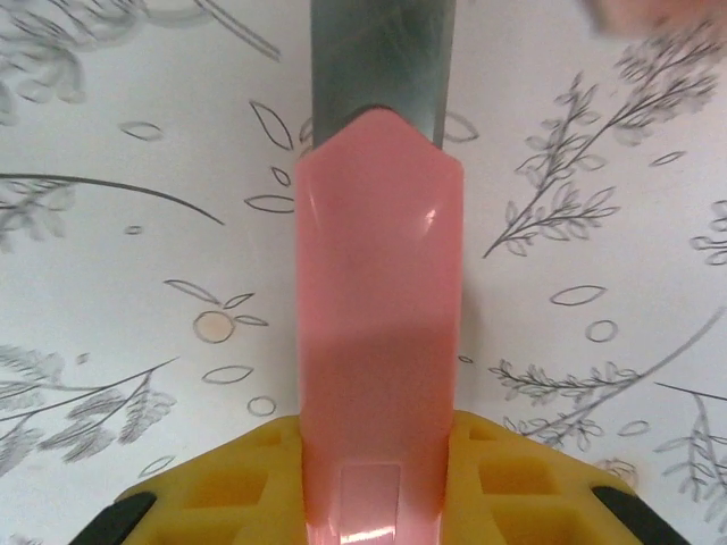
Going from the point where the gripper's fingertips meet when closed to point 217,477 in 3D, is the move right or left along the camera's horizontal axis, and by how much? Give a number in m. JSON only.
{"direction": "left", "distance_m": 0.025}

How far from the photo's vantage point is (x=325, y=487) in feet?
0.25

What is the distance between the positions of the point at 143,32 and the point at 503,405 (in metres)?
0.11

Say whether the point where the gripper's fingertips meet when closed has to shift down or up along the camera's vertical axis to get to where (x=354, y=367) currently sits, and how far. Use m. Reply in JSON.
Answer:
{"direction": "up", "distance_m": 0.020}

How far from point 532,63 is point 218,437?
10.6cm

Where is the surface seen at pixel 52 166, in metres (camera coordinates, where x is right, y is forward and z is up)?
(-0.060, 0.084, 0.020)

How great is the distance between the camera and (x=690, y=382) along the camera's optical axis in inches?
4.08

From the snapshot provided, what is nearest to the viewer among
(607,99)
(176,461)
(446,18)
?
(446,18)

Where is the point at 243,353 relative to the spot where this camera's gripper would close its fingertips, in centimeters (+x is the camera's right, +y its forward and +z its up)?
(-2.9, 0.6, 1.7)

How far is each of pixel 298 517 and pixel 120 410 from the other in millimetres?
64

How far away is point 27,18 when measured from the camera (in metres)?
0.07

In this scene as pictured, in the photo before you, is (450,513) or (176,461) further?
(176,461)

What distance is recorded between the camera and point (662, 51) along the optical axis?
79 mm

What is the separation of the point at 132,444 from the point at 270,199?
7.2 centimetres

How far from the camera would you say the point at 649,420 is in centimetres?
10.8

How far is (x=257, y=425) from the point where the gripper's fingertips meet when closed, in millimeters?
31

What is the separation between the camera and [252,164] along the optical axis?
0.277 ft

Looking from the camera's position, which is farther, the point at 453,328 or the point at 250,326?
the point at 250,326

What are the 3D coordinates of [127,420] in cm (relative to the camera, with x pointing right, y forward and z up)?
(-5.7, 10.5, -3.6)

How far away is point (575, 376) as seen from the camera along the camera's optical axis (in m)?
0.10

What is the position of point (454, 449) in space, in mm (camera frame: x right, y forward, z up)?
(15, 76, -30)

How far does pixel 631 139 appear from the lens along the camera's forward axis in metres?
0.08

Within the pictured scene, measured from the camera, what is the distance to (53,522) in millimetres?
117

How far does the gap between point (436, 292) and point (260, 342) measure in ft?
0.15

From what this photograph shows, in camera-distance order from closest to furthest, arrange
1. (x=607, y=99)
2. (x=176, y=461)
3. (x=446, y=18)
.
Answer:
(x=446, y=18)
(x=607, y=99)
(x=176, y=461)

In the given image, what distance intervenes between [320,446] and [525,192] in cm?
6.1

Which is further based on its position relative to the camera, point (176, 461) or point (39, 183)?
point (176, 461)
